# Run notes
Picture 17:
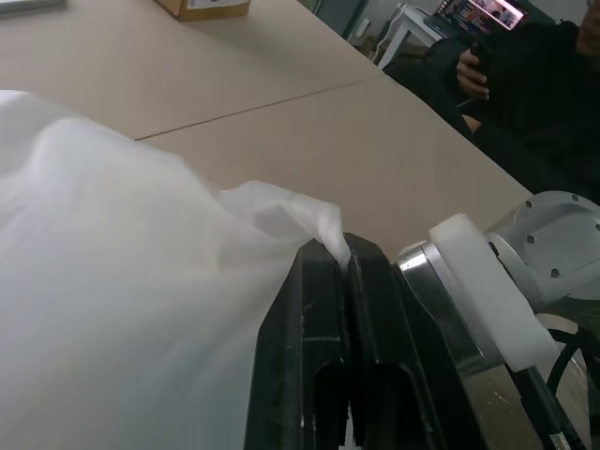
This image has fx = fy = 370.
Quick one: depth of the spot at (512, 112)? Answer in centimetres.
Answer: ~88.3 centimetres
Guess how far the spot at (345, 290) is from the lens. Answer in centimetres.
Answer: ~7.3 centimetres
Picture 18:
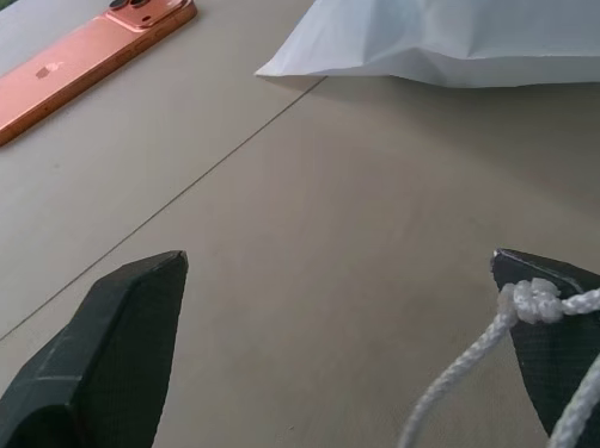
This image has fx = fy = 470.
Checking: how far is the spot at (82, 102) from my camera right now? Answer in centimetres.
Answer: ~28.9 centimetres
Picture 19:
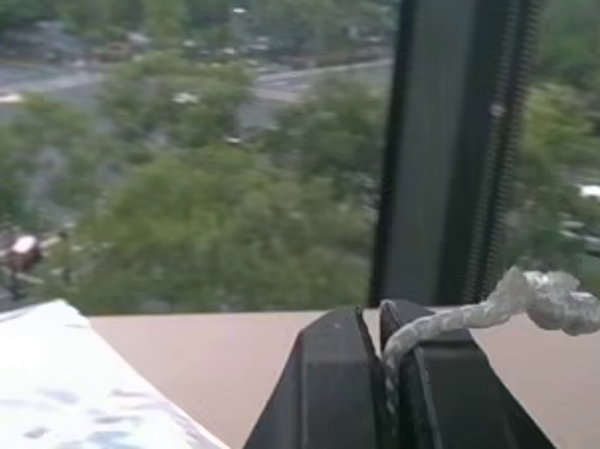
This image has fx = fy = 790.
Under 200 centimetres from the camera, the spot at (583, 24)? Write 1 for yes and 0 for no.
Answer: 1
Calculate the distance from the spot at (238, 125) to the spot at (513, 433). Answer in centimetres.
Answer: ~105.1 centimetres
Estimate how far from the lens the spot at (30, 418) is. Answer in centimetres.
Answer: ~40.1 centimetres
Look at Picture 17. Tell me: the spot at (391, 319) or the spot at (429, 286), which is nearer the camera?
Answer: The spot at (391, 319)
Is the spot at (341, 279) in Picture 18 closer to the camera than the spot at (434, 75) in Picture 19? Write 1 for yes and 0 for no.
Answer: 1
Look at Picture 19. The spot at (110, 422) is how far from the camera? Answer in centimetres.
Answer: ~40.1 centimetres
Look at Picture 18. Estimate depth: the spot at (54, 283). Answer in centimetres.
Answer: ~19.0 centimetres
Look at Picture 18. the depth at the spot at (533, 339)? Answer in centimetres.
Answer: ~7.9 centimetres
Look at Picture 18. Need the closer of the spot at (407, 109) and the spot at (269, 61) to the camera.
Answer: The spot at (407, 109)
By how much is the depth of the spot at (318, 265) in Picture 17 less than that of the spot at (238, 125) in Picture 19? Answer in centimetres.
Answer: 102.6 centimetres
